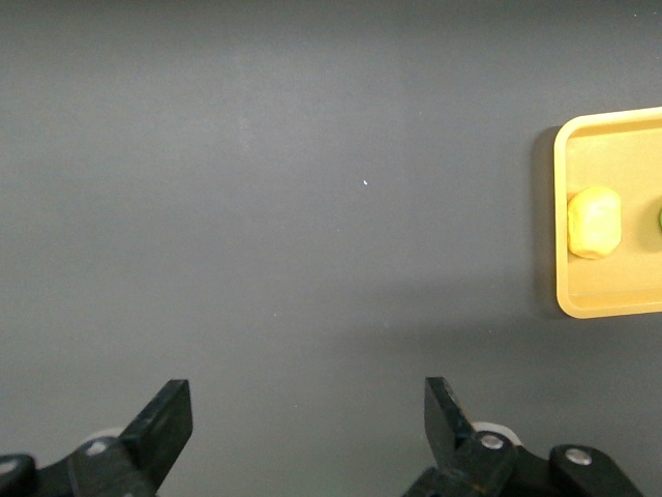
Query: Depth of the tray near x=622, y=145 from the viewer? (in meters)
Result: 0.522 meters.
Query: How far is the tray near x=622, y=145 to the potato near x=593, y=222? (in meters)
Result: 0.122 meters.
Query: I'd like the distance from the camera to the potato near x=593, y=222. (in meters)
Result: 0.492 meters.
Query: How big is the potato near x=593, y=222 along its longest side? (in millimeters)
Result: 92 millimeters.
